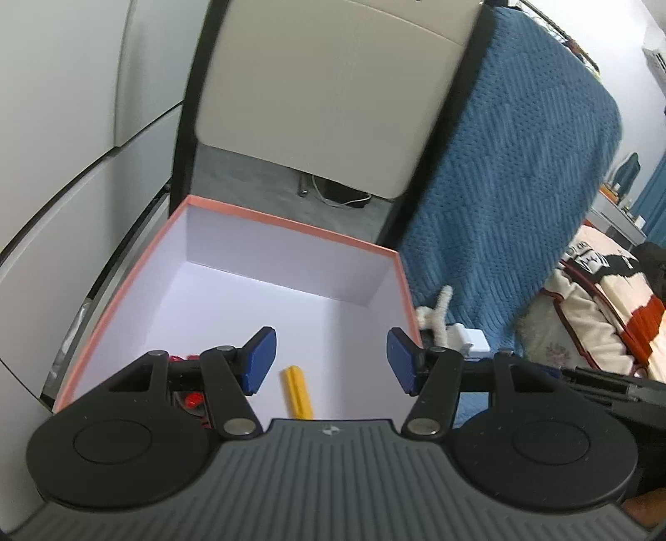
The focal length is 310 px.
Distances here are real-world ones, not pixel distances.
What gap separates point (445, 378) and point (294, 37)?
0.378 meters

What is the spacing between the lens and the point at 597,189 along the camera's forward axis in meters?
0.433

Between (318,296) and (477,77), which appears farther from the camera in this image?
(318,296)

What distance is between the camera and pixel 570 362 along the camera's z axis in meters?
0.451

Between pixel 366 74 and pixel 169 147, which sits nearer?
pixel 366 74

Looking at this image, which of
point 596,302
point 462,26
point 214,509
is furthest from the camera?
point 596,302

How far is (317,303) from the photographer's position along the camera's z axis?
49.5 centimetres

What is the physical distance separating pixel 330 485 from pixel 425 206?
0.426 m

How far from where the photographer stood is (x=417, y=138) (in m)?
0.381

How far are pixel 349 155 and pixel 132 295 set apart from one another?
12.19 inches

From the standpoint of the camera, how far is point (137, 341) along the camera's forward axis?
31.6 cm

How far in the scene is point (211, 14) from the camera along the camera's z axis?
273 millimetres

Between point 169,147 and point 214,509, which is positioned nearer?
point 214,509

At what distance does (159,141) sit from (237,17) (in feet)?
1.322

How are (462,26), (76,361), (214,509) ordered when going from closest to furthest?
(214,509) → (462,26) → (76,361)

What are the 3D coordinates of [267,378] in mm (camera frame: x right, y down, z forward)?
(-78, 144, 370)

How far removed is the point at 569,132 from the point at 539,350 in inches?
16.79

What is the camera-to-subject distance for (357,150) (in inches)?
15.40

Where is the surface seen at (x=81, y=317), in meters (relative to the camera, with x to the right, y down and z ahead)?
(-0.441, 0.099, 0.427)

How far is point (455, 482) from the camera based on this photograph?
0.140ft

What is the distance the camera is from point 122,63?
0.315 metres

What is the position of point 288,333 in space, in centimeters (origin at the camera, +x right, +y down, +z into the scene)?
(-5.8, 10.1, 43.3)

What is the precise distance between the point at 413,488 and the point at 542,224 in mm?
573
